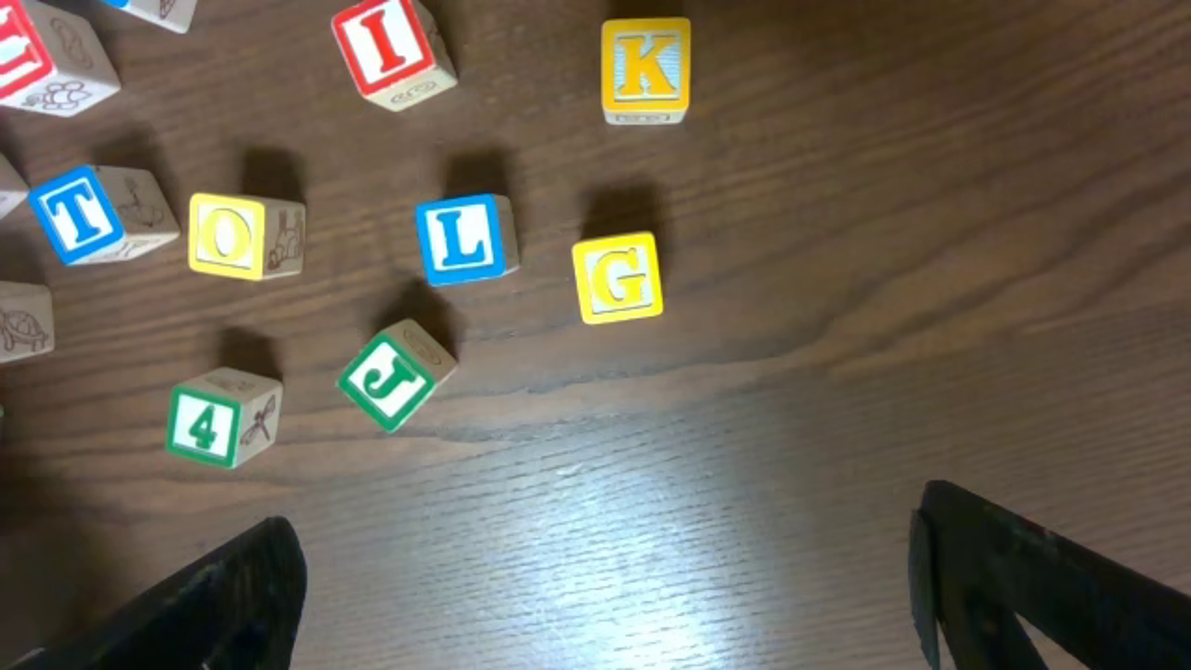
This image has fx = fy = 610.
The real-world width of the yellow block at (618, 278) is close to 30 mm.
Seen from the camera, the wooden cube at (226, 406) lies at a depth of 239 mm.
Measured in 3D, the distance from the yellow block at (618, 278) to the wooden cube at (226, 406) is 164 mm.
